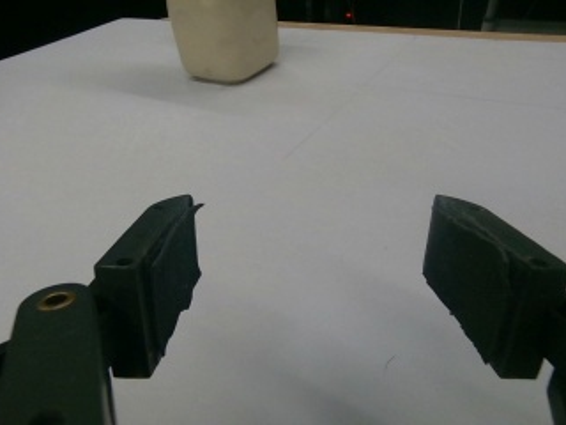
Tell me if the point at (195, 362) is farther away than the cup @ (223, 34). no
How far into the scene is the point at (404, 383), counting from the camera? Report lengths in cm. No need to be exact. 13 cm
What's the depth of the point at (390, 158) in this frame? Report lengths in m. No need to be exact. 0.24 m
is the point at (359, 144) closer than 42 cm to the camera yes
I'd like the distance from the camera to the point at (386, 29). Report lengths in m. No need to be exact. 0.50 m
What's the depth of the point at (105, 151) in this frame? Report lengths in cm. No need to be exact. 28 cm
